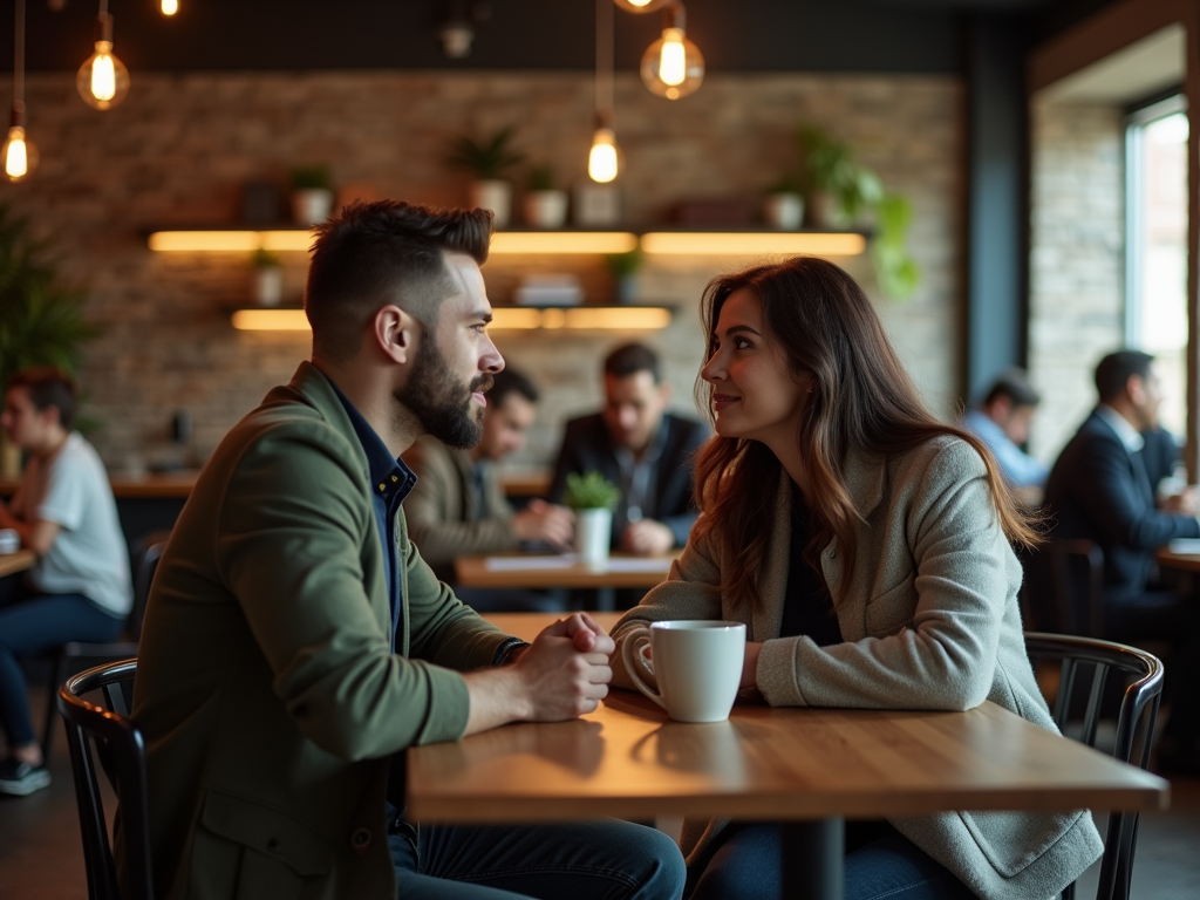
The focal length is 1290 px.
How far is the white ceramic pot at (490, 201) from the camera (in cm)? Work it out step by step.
Edges: (497, 179), (497, 228)
Physical span ~ 26.4 cm
Span in pixels = 228 - 179 = 49 px
Distance = focal length * physical span / span in pixels = 1290 * 26.4 / 49 = 695.0 cm
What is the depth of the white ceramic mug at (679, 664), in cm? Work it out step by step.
Edges: (621, 657), (744, 657)
Physical span ~ 13.7 cm
Span in pixels = 744 - 621 = 123 px
Distance = focal length * physical span / span in pixels = 1290 * 13.7 / 123 = 143.7 cm
